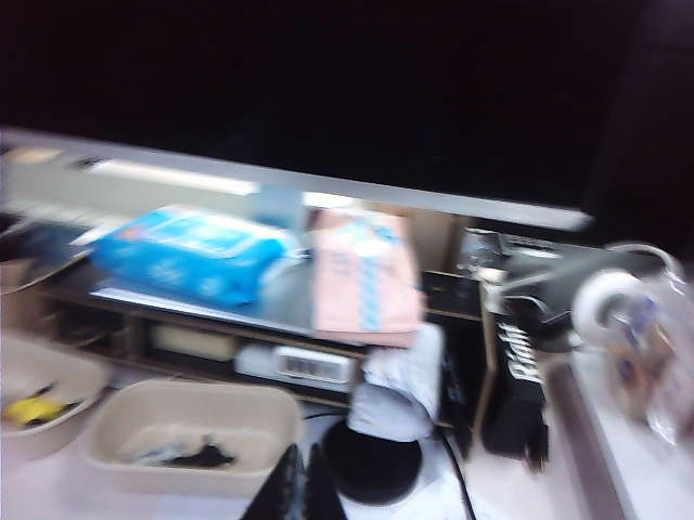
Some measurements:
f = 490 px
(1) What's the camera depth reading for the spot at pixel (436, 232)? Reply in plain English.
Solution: The camera is separated from the spot at pixel (436, 232) by 65.3 cm.
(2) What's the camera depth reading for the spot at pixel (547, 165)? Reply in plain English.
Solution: The camera is separated from the spot at pixel (547, 165) by 44.3 cm.
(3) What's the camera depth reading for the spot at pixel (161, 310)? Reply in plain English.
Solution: The camera is separated from the spot at pixel (161, 310) by 50.8 cm.
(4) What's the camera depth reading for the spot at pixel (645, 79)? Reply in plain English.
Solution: The camera is separated from the spot at pixel (645, 79) by 40.3 cm.
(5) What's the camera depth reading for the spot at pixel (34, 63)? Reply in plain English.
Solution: The camera is separated from the spot at pixel (34, 63) by 48.9 cm.
